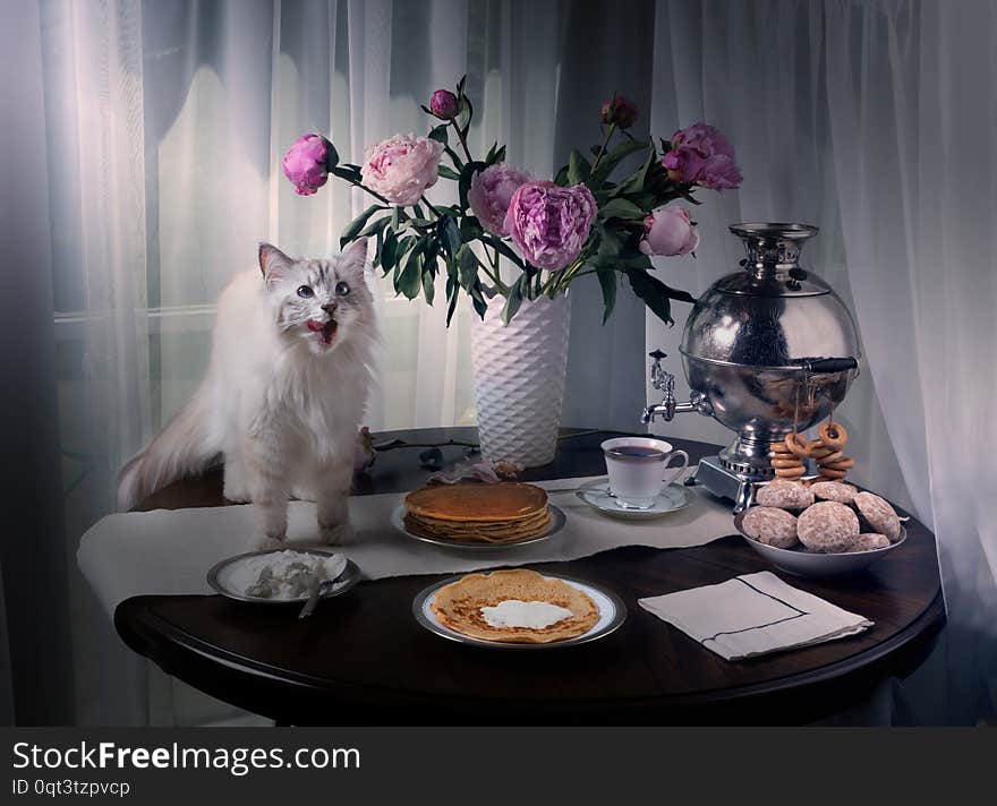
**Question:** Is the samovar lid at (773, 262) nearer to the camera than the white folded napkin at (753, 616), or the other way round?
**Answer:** The white folded napkin

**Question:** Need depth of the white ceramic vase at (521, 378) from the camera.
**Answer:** ~2.07 meters

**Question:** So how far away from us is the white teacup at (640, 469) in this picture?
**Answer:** ~1.90 meters

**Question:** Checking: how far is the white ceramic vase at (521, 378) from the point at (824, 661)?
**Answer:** ~0.68 meters

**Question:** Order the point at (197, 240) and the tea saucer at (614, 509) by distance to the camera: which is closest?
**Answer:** The tea saucer at (614, 509)

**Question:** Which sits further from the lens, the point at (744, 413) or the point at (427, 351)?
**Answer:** The point at (427, 351)

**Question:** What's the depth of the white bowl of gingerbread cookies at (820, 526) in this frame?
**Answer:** ~1.70 meters

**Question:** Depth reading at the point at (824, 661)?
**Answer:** ~1.55 meters

